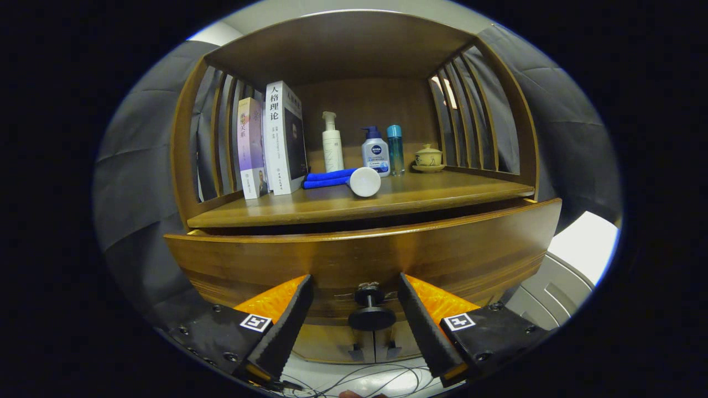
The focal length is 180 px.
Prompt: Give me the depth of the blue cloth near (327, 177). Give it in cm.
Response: 35.4cm.

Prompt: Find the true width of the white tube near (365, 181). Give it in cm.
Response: 3.9cm.

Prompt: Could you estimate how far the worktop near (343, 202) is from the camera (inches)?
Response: 8.6in.

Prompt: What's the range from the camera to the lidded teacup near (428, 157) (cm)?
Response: 41.7cm.

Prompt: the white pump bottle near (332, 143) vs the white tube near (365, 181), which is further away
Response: The white pump bottle.

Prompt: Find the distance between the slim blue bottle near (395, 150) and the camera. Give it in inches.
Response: 16.3in.

